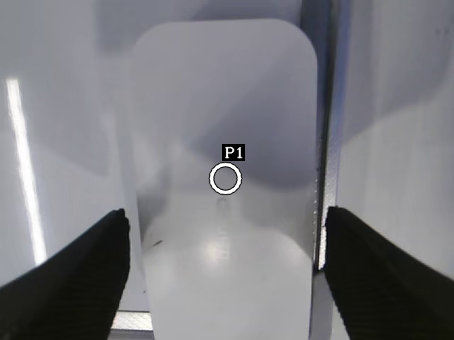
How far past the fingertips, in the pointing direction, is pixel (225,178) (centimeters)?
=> 0.6cm
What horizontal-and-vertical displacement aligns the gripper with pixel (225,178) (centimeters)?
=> Right 0.0cm and up 1.7cm
